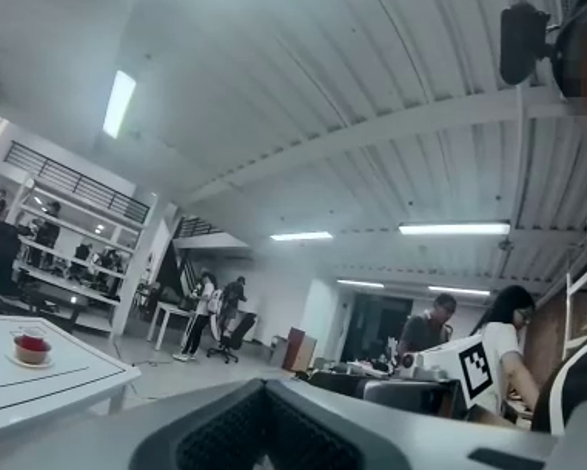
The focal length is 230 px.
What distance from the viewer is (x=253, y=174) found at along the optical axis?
3.04 metres

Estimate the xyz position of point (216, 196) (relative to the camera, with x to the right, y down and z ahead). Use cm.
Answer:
(-132.8, -70.0, 395.0)

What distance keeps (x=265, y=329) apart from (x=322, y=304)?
5.031 feet

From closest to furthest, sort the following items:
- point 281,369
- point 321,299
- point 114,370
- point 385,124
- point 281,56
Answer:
point 114,370, point 281,56, point 385,124, point 281,369, point 321,299

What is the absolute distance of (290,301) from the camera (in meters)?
5.44

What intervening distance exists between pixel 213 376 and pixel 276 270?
3.31 m

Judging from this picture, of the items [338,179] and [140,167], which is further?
[140,167]

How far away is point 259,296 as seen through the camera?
570.2 centimetres

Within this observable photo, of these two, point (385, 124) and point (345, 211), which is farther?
point (345, 211)

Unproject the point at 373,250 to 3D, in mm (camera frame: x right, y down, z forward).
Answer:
(1575, 279, 4547)

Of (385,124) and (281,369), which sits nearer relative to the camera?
(385,124)

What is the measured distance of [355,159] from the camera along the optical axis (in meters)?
2.50

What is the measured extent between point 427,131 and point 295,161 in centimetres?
135.2

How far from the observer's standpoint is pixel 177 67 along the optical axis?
1.75 meters

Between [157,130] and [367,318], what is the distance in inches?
232.67

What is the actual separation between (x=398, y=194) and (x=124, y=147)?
12.963 ft

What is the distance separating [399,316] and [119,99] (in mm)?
6650

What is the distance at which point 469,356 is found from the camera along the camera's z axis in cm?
20.0

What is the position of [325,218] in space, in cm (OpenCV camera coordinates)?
(53.0, -28.1, 386.8)

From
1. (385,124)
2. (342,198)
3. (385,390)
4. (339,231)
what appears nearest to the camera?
(385,390)

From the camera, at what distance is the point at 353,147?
2.18 metres

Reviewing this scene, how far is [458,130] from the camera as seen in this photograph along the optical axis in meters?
1.78

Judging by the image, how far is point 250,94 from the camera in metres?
2.00
